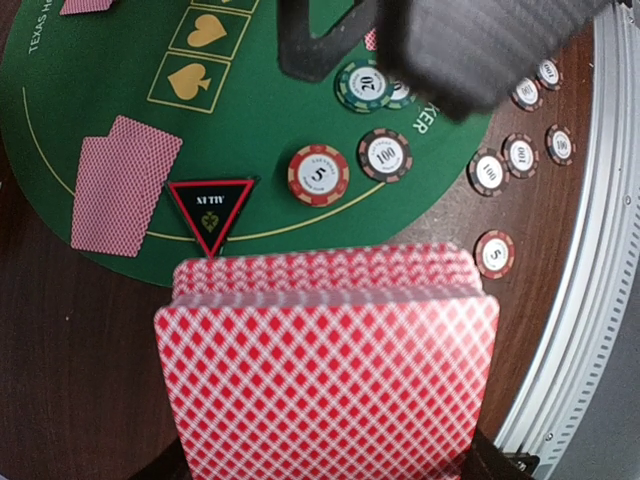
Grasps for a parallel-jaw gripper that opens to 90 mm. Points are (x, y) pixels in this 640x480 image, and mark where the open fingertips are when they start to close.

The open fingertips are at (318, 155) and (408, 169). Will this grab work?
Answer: No

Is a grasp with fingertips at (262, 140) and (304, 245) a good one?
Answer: No

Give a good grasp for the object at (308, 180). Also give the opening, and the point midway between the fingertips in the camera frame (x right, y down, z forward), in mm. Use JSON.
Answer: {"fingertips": [[279, 154], [354, 201]], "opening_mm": 62, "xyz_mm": [-8, -50, 228]}

